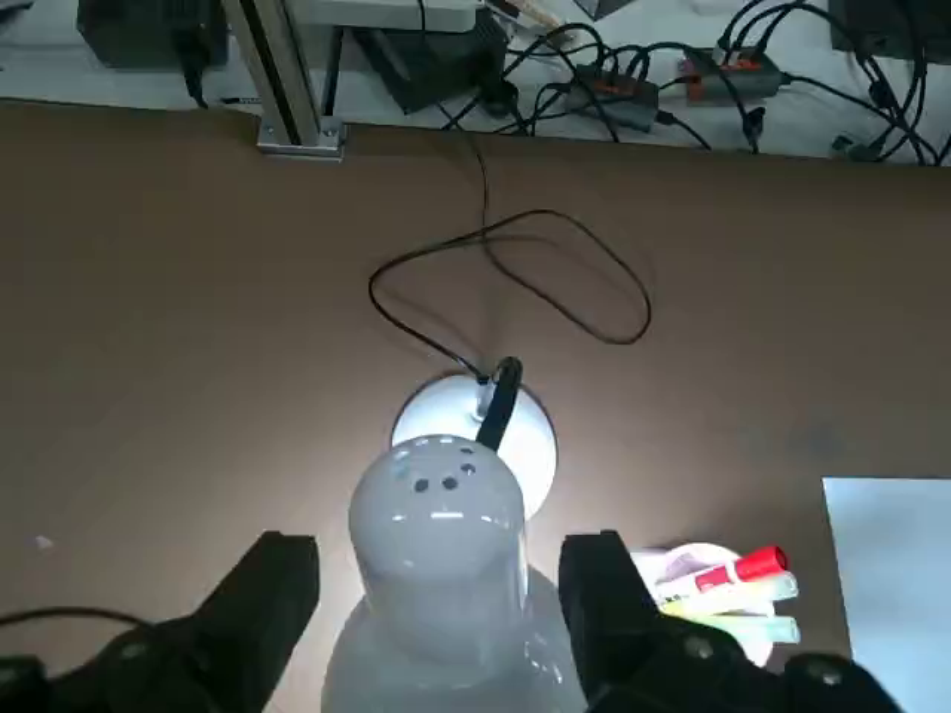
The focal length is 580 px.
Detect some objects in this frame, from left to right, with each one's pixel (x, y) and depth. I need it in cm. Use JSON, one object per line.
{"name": "white desk lamp", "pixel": [452, 615], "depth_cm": 15.5}
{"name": "white cup", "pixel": [654, 566], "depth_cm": 39.6}
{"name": "red marker", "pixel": [761, 563], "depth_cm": 36.3}
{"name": "white paper sheet", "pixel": [892, 538], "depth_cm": 49.5}

